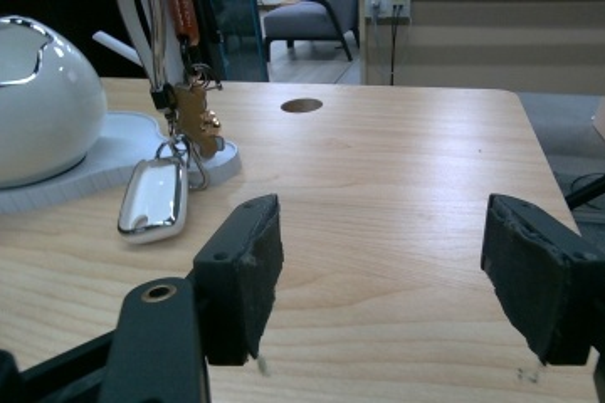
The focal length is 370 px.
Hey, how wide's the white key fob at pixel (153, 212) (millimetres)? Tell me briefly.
The breadth of the white key fob at pixel (153, 212) is about 40 mm.
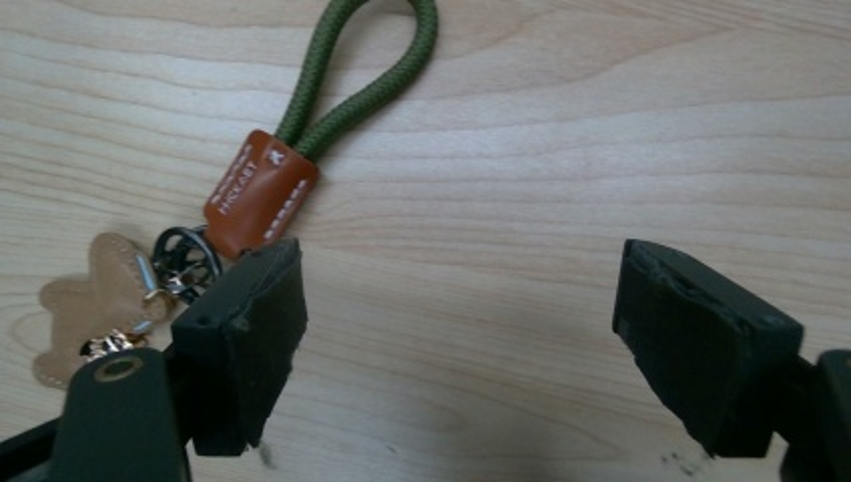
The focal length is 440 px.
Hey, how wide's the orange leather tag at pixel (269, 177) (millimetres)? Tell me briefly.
The breadth of the orange leather tag at pixel (269, 177) is about 24 mm.
